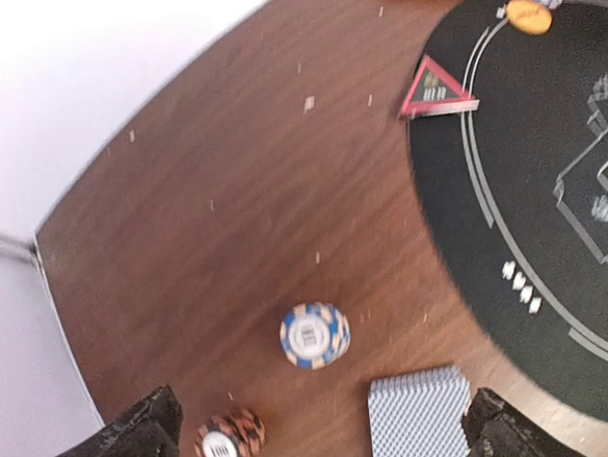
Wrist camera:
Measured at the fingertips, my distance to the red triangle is 25.9 cm.
